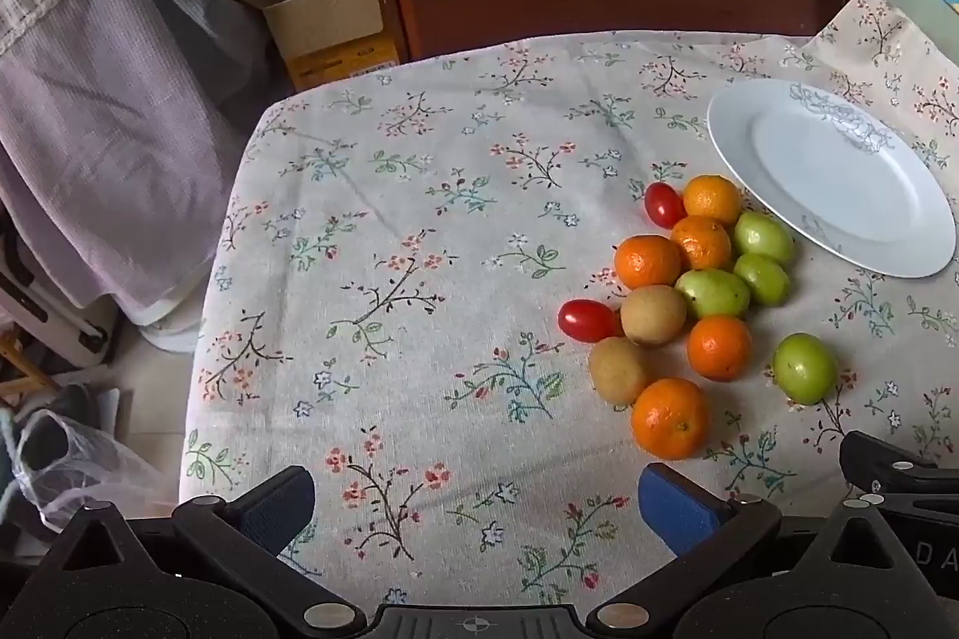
Question: Would turning the camera right reduce the error in centring the white plate at (825, 165)?
Answer: Yes.

Question: Measuring in pixels up from the bottom edge of the photo, is the small orange fruit at (668, 419) at a greater height than the red tomato at (582, 319)?
Answer: No.

